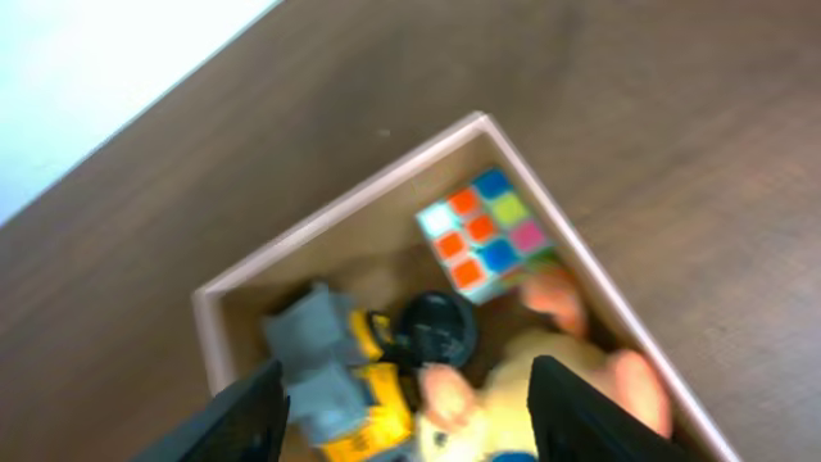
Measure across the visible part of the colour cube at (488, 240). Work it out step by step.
Real span ≈ 6.2 cm
Edges: (458, 191), (514, 283)
Span in pixels = √((514 - 458)² + (283 - 191)²) = 108 px
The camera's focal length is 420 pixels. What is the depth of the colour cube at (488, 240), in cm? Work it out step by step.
Depth = focal length · real span / span in pixels = 420 · 6.2 / 108 = 24.1 cm
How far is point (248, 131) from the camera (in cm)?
41.9
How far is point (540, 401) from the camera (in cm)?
8.8
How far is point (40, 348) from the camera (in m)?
0.422
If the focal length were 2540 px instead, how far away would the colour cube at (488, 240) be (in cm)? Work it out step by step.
Depth = focal length · real span / span in pixels = 2540 · 6.2 / 108 = 145.8 cm
